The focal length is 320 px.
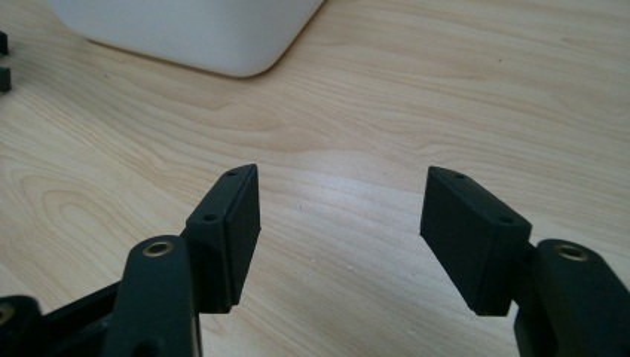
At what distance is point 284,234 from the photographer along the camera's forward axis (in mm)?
190

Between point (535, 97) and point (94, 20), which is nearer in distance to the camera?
point (535, 97)

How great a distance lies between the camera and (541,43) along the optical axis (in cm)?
24.3

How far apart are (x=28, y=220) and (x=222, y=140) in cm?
14.2

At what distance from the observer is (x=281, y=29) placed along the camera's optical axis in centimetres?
24.4

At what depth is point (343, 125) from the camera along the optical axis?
0.226 m

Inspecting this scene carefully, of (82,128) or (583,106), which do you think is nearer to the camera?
(583,106)

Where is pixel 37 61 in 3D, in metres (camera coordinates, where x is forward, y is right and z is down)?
(0.321, -0.276, -0.116)

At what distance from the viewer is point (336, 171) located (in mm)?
207

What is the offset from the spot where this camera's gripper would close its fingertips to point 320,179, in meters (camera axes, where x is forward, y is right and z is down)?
(0.094, -0.005, -0.006)

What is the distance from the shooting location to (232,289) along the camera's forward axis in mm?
77

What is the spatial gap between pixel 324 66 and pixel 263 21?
6.0 cm

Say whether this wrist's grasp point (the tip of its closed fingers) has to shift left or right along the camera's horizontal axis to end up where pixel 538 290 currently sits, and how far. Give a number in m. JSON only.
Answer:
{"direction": "right", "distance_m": 0.038}

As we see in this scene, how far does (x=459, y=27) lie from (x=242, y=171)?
0.820ft

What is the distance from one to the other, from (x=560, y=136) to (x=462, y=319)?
0.133 meters

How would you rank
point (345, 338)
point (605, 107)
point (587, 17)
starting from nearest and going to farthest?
point (345, 338), point (605, 107), point (587, 17)

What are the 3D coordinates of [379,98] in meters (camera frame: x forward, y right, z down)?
(0.235, 0.047, -0.058)

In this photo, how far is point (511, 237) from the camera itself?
0.236ft

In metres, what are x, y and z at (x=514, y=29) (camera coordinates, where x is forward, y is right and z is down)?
(0.256, 0.160, -0.119)

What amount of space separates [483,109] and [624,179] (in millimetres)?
85

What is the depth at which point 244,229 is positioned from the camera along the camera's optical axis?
0.285 feet

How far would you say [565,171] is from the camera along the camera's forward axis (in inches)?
7.36

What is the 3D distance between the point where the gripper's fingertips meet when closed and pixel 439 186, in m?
0.033

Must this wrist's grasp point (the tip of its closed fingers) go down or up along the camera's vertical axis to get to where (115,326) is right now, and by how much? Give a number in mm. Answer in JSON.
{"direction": "down", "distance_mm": 17}

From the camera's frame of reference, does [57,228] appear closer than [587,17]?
Yes

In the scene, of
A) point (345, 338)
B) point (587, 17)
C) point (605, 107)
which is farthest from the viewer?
point (587, 17)
